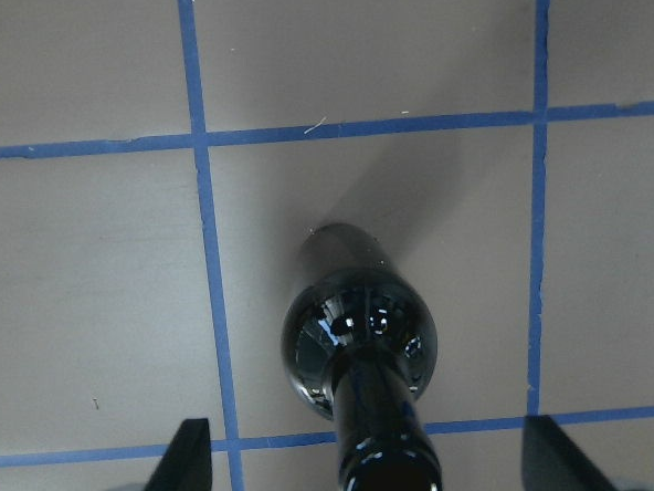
<question>Need the closer of pixel (37,337) and pixel (203,465) to the camera.</question>
<answer>Pixel (203,465).</answer>
